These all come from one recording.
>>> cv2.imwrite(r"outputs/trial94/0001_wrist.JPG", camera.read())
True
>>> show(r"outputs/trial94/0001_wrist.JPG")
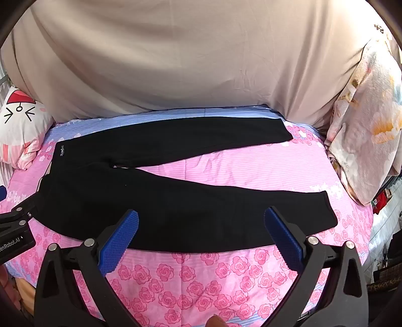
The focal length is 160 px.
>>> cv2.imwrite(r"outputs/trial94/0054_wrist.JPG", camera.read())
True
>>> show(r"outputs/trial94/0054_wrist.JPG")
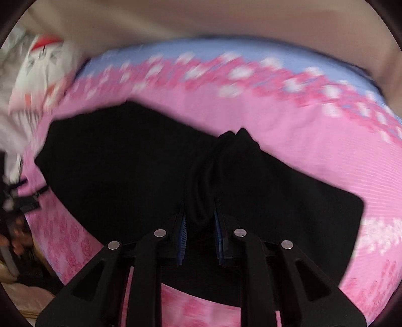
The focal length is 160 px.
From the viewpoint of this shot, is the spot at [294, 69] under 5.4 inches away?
No

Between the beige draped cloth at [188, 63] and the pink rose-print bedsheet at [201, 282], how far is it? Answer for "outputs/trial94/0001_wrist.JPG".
19.6 inches

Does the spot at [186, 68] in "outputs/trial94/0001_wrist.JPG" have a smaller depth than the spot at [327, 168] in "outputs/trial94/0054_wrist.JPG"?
No

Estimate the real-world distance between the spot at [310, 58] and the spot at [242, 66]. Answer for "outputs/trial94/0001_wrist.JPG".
8.7 inches

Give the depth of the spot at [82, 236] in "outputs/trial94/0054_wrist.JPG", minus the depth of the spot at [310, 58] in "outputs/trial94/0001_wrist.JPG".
-3.7 inches

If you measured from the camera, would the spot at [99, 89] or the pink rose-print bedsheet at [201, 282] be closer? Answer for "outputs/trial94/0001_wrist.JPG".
The pink rose-print bedsheet at [201, 282]

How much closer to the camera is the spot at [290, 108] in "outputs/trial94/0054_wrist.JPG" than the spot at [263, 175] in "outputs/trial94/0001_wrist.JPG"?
6.6 inches

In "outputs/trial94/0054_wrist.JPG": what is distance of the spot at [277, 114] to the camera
8.6 inches

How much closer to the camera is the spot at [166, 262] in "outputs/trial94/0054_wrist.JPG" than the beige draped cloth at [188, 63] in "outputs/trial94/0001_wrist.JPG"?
10.8 inches

